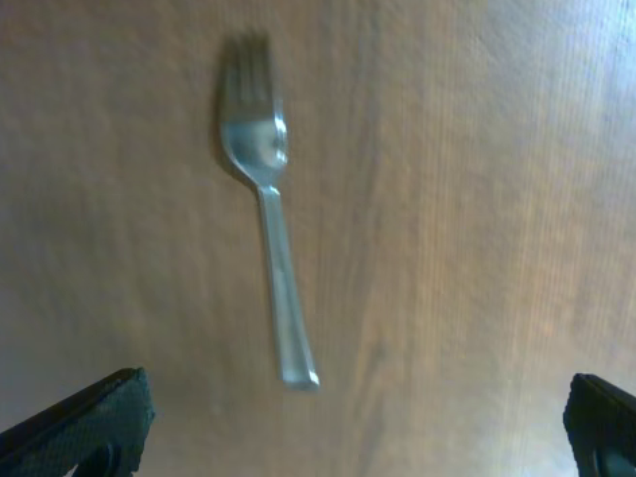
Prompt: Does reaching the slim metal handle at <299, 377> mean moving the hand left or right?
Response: Left, as far as I can tell.

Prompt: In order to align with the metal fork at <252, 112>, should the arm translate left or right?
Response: My answer: left.

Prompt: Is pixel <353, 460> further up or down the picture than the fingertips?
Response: Pixel <353, 460> is further down in the picture.

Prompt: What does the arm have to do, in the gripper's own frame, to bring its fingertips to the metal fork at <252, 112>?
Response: The hand-frame displacement from the fingertips to the metal fork at <252, 112> is 48 mm to the left, 38 mm up and 137 mm forward.

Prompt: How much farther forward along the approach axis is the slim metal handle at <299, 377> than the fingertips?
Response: I'd say 119 mm.

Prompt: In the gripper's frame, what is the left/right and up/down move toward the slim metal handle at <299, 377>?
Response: You'd move 32 mm to the left and 106 mm down.

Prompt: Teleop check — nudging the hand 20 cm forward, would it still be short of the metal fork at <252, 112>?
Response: Nope

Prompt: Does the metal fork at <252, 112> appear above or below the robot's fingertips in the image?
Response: The metal fork at <252, 112> appears above the robot's fingertips in the image.

